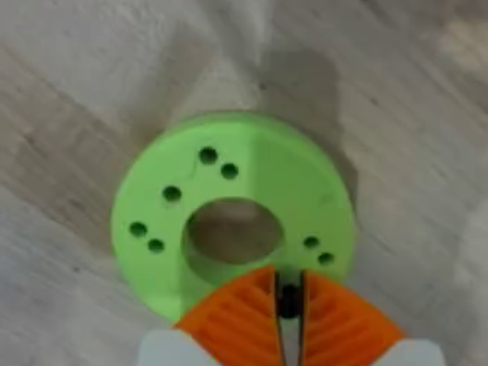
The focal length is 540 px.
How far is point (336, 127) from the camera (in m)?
0.195
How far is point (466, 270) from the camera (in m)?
0.225
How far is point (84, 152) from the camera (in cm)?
19.7
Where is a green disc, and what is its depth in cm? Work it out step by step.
Position in the image: (233, 155)
Edge pixels: (113, 237), (340, 179)
Apparent size = √((340 − 113)² + (237 − 179)²) = 234 px
Actual size ≈ 8.3 cm
Distance = focal length × actual size / apparent size = 540 × 8.3 / 234 = 19.2 cm
